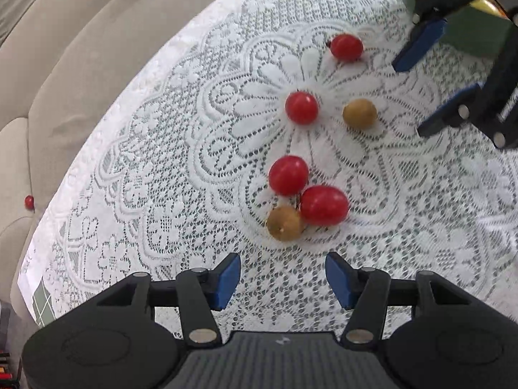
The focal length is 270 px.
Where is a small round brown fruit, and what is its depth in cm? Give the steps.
Location: (283, 221)
Opposite edges: (279, 206), (289, 240)
Apparent span = √((289 − 279)² + (240 − 206)²) = 35 px
True span ≈ 2.5 cm
Depth = focal length × true span / apparent span = 270 × 2.5 / 35 = 19.3 cm
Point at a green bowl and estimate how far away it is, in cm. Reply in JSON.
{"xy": [476, 32], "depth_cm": 15.5}
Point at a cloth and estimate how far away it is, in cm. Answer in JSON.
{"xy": [164, 190], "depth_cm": 25.6}
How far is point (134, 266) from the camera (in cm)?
24.2
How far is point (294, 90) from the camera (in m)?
0.243
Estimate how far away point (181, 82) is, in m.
0.300
